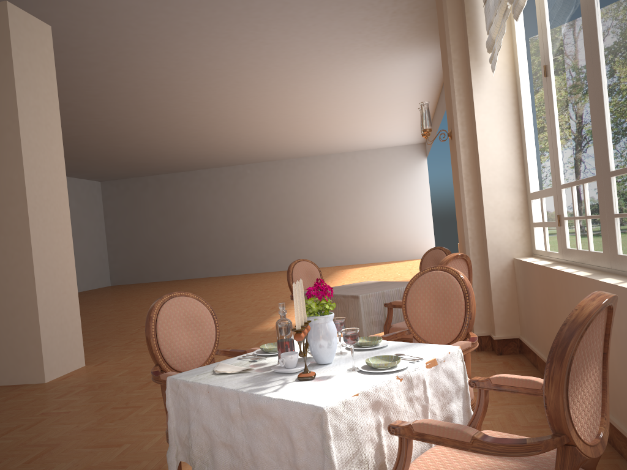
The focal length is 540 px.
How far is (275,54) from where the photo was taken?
27.6 feet

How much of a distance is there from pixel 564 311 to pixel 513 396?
2.20 feet

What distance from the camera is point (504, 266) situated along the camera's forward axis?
450 centimetres

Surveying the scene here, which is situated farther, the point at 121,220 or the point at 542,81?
the point at 121,220

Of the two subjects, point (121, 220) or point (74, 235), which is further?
point (121, 220)

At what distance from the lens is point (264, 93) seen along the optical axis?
34.8ft

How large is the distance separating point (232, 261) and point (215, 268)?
27.4 inches

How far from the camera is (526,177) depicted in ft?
14.5

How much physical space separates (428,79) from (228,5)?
209 inches

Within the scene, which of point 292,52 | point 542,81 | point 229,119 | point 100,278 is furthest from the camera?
point 100,278

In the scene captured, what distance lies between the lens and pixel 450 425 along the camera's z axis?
1.38 metres

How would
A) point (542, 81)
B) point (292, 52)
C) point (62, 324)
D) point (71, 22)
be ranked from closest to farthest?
point (542, 81) → point (62, 324) → point (71, 22) → point (292, 52)

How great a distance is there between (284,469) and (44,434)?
8.86 ft

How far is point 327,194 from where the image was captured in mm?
19404

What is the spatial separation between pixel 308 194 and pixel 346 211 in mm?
1514

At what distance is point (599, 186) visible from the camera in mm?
2843

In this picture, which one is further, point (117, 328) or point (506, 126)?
point (117, 328)

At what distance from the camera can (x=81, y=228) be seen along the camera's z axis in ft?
63.2

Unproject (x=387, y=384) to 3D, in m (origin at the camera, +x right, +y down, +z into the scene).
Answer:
(0.23, 0.44, 1.66)

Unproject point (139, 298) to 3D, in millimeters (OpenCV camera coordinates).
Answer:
(-4355, 1434, 13574)

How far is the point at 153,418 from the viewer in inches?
146

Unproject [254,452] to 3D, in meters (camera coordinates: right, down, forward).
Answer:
(-0.18, 0.64, 1.65)

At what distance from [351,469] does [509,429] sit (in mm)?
1741
